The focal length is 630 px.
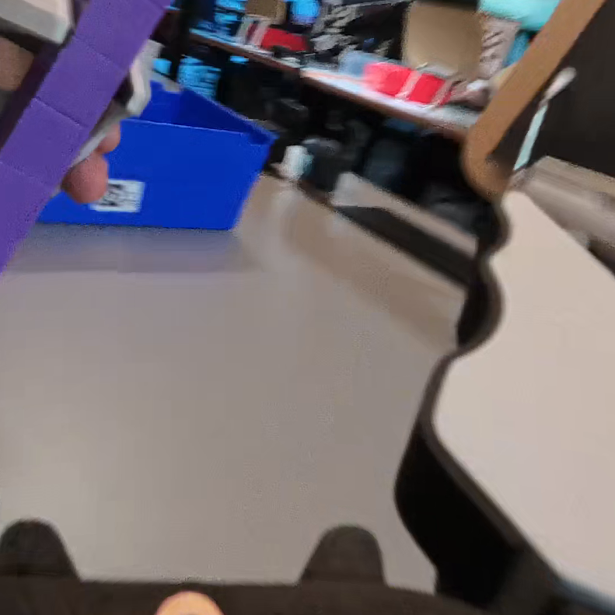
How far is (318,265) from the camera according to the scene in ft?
1.984

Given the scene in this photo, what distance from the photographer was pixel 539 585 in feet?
0.228

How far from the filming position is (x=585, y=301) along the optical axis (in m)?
0.103

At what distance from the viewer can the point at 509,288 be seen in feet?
0.336

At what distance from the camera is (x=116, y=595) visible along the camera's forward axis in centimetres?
5.6

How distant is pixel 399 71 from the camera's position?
7.785ft
